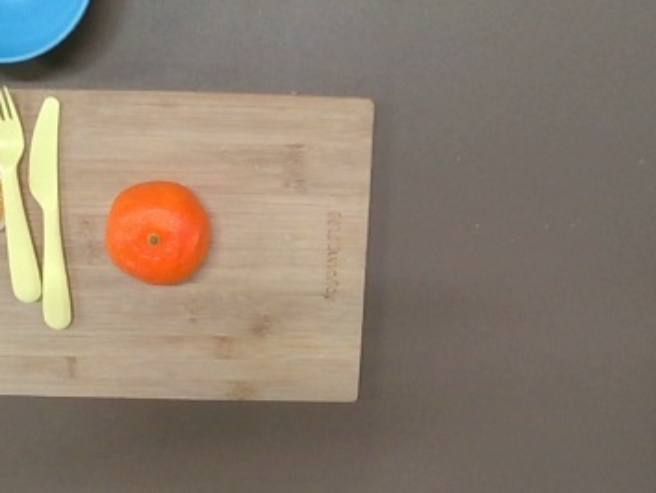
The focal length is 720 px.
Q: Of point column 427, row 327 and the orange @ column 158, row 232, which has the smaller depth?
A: the orange @ column 158, row 232
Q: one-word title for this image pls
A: Citrus
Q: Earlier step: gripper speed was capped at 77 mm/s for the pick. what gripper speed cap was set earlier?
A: 77 mm/s
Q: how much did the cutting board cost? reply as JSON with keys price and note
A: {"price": null, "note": "can't tell the price from a photo"}
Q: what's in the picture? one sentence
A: A wooden board on a grey-brown surface holds an orange citrus fruit and a pale yellow knife and fork, with part of a blue round dish at the top left.
